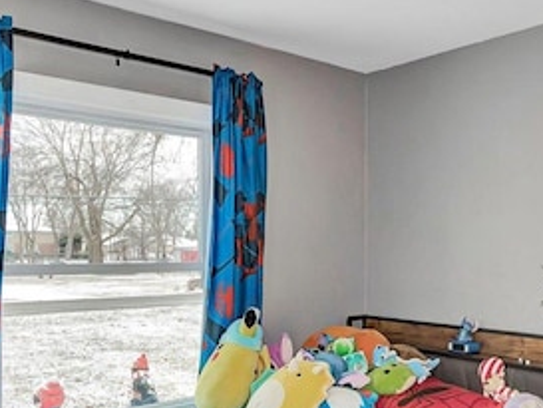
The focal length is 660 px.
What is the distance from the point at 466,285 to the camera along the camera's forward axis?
332 cm

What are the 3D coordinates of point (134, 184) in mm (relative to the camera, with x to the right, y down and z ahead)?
(-624, -84, 3327)

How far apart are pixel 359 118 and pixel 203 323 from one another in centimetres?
157

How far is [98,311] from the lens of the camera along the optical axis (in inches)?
126

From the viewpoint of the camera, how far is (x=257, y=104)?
3.50 meters

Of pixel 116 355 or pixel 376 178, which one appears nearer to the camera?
pixel 116 355

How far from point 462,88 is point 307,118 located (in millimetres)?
882

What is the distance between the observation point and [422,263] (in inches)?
141

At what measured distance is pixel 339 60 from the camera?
3.83 metres

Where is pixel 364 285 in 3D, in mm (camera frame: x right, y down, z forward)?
(570, 494, 3960)

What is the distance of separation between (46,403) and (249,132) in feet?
5.09

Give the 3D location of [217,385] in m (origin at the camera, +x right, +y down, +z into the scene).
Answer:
(-0.22, 0.78, 2.88)

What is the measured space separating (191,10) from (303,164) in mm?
1001

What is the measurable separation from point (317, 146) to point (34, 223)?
4.99ft

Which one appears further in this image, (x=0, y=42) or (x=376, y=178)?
(x=376, y=178)

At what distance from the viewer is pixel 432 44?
3.43 meters

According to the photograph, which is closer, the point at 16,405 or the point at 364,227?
the point at 16,405

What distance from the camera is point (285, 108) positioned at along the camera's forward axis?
12.2ft

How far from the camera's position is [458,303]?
132 inches

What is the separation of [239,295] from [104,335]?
636mm

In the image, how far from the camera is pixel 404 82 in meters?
3.79
